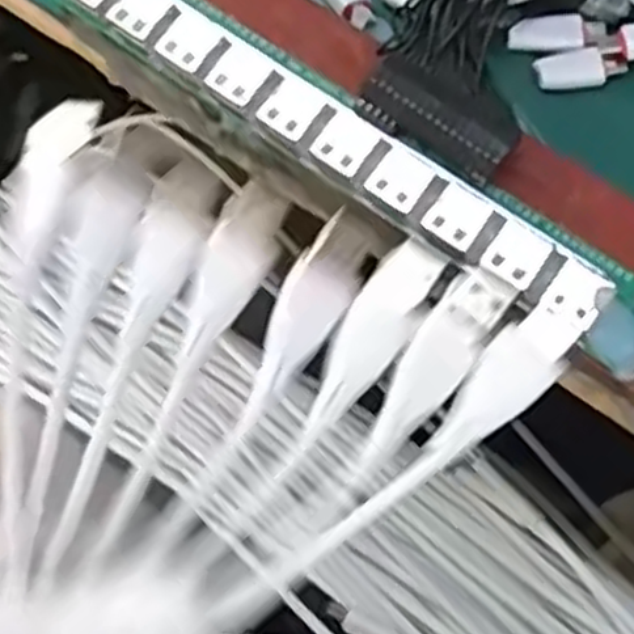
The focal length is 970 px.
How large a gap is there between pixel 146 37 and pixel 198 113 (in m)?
0.02

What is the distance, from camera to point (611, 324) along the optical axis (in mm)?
224

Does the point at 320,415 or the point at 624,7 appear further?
the point at 624,7

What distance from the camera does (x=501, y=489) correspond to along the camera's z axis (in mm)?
373

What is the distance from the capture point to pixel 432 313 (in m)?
0.23

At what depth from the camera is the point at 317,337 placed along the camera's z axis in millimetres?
231

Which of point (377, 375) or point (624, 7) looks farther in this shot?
point (624, 7)

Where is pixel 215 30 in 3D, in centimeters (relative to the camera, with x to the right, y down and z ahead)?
(-2.7, -7.5, 25.1)

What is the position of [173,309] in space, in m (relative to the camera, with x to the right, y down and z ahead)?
(-0.034, -0.002, 0.234)

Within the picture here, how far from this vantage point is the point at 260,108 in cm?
24.3

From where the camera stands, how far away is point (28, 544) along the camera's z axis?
0.732 feet

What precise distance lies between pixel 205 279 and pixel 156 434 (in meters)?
0.04

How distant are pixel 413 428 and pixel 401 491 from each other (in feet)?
0.05

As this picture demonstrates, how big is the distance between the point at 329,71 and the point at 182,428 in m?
0.10

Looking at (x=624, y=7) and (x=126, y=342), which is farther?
(x=624, y=7)

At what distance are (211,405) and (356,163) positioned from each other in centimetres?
6.8

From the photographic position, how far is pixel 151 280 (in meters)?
0.23

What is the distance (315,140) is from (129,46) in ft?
0.20

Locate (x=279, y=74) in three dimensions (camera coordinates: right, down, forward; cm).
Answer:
(-1.0, -6.3, 24.7)

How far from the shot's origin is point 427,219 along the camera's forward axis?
9.15 inches

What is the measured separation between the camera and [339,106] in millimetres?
243
